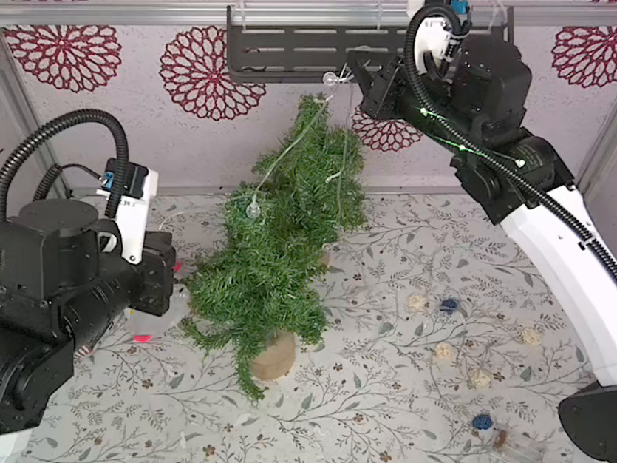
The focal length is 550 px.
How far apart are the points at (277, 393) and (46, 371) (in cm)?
58.1
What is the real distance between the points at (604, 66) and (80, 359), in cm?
111.3
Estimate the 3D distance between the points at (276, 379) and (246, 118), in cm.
53.1
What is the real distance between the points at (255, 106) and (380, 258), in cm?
40.1
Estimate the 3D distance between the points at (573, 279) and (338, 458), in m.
0.51
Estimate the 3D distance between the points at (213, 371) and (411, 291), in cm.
40.4
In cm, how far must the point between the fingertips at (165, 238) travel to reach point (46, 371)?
24.9
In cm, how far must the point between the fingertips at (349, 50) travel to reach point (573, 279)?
36.7
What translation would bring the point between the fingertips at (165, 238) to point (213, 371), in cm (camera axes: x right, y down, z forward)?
0.0, 23.0, 34.1
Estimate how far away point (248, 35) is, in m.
0.95
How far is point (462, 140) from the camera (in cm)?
56.6
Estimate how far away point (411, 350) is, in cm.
99.0
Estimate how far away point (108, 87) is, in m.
1.08
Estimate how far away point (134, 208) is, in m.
0.52
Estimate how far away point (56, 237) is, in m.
0.40
